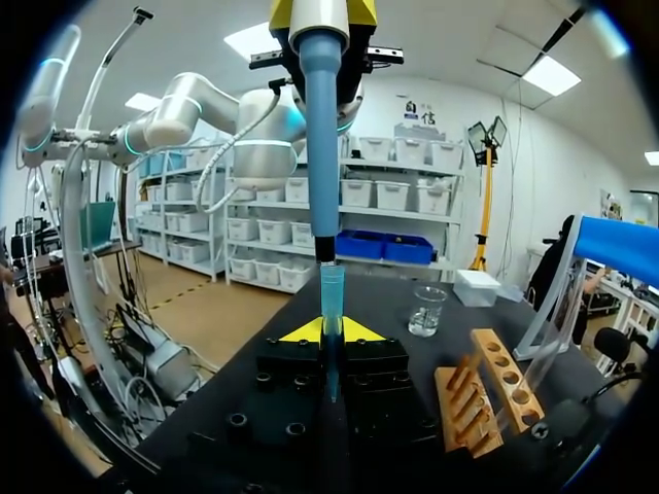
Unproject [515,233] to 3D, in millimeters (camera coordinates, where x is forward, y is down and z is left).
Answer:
(1908, -90, -2149)

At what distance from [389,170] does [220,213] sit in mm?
2076

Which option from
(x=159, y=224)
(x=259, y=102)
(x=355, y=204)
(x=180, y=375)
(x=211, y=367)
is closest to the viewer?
(x=259, y=102)

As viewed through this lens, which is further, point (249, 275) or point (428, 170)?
point (249, 275)

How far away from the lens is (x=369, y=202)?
1860 mm

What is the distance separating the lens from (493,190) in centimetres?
191.1

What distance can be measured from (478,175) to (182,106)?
2.55 metres

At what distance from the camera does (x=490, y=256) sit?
2.03 metres

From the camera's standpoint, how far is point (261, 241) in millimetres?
2120

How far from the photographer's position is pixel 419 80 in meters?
1.92

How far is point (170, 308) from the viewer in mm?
1539

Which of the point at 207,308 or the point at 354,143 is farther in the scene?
the point at 354,143

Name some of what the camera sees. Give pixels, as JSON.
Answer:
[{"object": "test tube", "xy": [332, 294]}]

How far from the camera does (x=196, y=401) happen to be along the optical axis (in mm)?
167

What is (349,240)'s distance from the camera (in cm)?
181.3

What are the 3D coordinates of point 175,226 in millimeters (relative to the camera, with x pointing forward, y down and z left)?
(2396, -189, 2161)

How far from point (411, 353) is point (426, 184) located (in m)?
1.62

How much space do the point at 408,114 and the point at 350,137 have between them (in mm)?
724
